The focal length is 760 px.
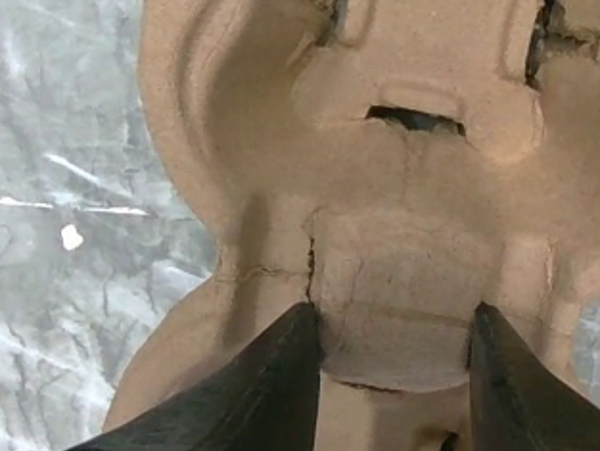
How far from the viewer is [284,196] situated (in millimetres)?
146

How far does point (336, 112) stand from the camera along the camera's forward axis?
0.172 metres

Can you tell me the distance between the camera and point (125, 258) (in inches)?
8.56

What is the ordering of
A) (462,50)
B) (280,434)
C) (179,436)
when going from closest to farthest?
(179,436), (280,434), (462,50)

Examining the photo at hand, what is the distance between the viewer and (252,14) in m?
0.136

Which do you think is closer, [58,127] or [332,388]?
[332,388]

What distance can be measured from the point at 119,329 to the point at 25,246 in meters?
0.034

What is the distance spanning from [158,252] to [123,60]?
5.2 cm

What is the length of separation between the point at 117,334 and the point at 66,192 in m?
0.042

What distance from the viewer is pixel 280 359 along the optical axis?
0.115 meters

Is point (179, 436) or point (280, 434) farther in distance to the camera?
point (280, 434)

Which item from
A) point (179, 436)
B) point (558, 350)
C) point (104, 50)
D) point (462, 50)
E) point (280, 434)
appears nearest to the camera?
point (179, 436)

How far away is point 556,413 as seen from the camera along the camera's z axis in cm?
8.7

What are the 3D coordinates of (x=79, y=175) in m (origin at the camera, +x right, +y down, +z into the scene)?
(-0.058, -0.013, 0.214)

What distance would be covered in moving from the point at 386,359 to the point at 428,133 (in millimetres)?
54

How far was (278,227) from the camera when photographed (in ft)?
0.481

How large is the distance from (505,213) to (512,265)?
13 millimetres

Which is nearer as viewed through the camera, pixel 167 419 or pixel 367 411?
pixel 167 419

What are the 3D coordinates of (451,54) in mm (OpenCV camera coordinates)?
(34, -38, 165)

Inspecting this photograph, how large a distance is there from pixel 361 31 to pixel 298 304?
62mm

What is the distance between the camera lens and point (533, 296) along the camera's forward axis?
5.58 inches

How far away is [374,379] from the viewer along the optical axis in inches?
5.83

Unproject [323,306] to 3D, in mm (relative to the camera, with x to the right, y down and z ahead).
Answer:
(5, 15, 146)
